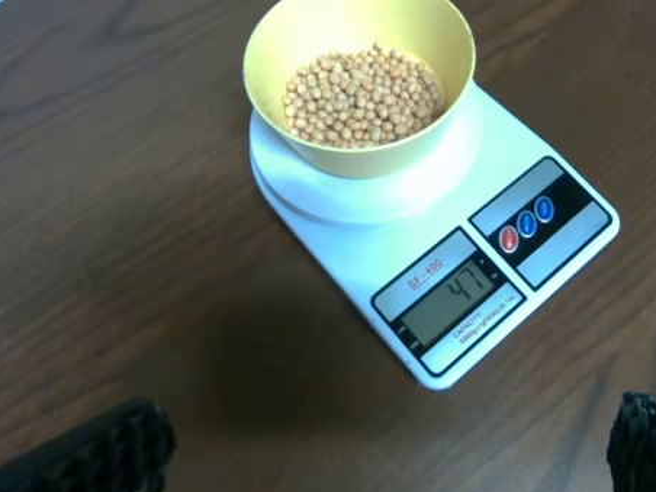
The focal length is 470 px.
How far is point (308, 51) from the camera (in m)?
0.28
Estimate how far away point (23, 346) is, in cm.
27.4
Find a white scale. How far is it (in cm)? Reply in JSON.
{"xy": [453, 240], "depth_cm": 26.6}
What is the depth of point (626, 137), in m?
0.31
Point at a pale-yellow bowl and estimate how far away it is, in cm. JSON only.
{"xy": [308, 28], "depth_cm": 27.0}
